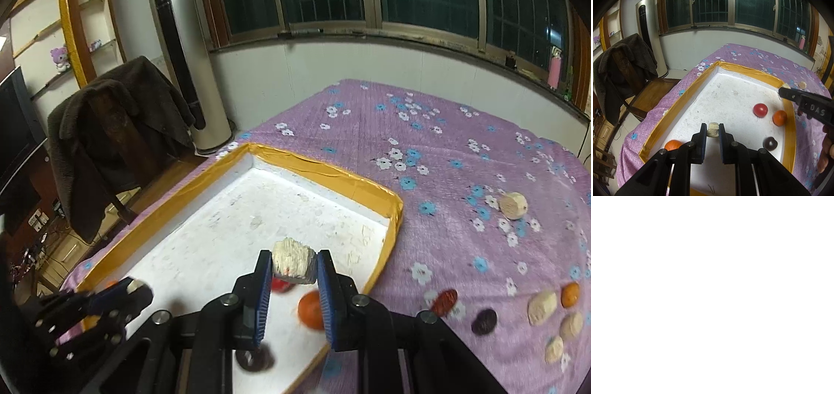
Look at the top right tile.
What's the straight distance from the dark coat at (643,54) over to the spot at pixel (720,122)?
1. 84.1 centimeters 2. 39.9 centimeters
Answer: 1
checking depth order, the small beige chunk at (713,133) or the spot at pixel (720,122) nearer the camera?
1. the small beige chunk at (713,133) 2. the spot at pixel (720,122)
Answer: 1
Estimate the extra distance from the camera to the dark coat at (643,54) compared with the red tomato at (760,110).
1. 38.5 centimeters 2. 76.5 centimeters
Answer: 1
Q: distance between the small beige chunk at (713,133) and the spot at pixel (747,134)?
1. 4.9 centimeters 2. 1.9 centimeters 3. 7.7 centimeters 4. 3.1 centimeters
Answer: 3
By what amount is the spot at pixel (727,100) deeper than the dark plum at (770,144)?
1. 8.6 centimeters 2. 5.2 centimeters 3. 3.1 centimeters 4. 14.3 centimeters
Answer: 1
Measure the straight-line distance from the red tomato at (760,110) to the spot at pixel (732,177).
1. 13.3 centimeters 2. 1.6 centimeters 3. 3.3 centimeters 4. 6.6 centimeters
Answer: 1
Need to know if the spot at pixel (789,81) is further from the camera than the spot at pixel (669,153).
1. Yes 2. No
Answer: 1
